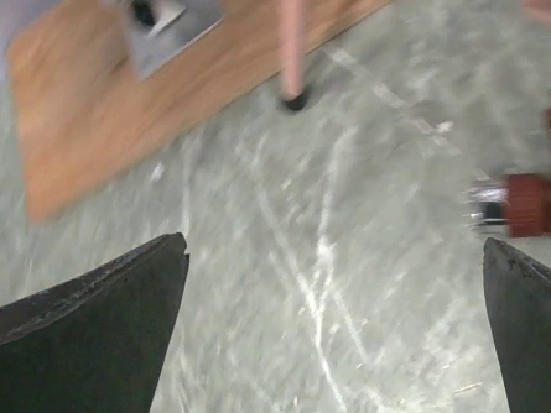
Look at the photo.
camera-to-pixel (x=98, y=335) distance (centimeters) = 10.7
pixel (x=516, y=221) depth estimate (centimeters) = 28.5
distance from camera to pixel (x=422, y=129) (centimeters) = 35.9
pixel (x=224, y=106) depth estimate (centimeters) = 46.2
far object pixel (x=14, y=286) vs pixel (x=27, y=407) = pixel (x=14, y=286)
